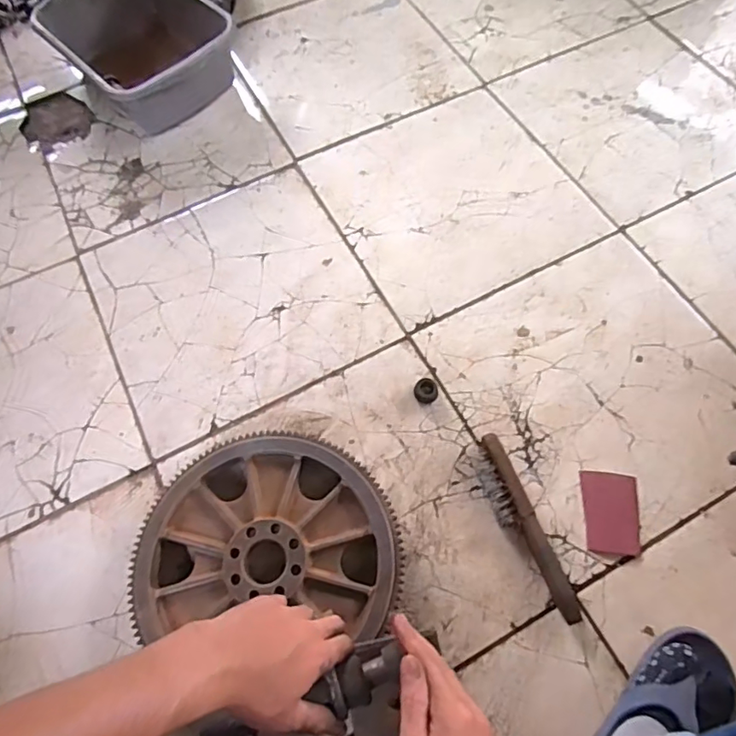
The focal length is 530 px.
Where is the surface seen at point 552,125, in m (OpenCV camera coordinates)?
(0.334, -0.439, 0.955)

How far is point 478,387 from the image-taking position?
2.484 feet

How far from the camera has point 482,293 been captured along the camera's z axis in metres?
0.822

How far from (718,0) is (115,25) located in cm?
120.2

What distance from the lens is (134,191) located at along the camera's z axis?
936mm

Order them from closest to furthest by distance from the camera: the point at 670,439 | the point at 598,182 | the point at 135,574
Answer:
the point at 135,574 < the point at 670,439 < the point at 598,182

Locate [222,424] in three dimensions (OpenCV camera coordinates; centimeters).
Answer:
(-20.5, 8.0, 74.4)

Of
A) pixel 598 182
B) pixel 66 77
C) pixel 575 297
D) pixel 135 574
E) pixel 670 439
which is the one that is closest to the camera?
pixel 135 574

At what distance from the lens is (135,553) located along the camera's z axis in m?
0.637

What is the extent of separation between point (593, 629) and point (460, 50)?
1.021 meters

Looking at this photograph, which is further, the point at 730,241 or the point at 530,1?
the point at 530,1

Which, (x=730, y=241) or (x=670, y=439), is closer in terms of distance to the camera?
(x=670, y=439)

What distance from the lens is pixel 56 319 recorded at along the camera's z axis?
2.714ft

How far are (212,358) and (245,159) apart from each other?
0.395 metres

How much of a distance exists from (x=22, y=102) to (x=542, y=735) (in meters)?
1.347

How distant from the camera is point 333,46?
1061 mm

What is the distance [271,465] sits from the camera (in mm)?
677

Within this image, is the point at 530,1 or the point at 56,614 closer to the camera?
the point at 56,614

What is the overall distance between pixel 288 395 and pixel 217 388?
10.5 centimetres

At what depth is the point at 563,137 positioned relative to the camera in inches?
37.13

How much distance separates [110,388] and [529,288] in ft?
2.127

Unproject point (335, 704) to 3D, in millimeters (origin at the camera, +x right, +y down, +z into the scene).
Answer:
(-24, 249, 391)

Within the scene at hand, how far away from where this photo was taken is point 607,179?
0.900m
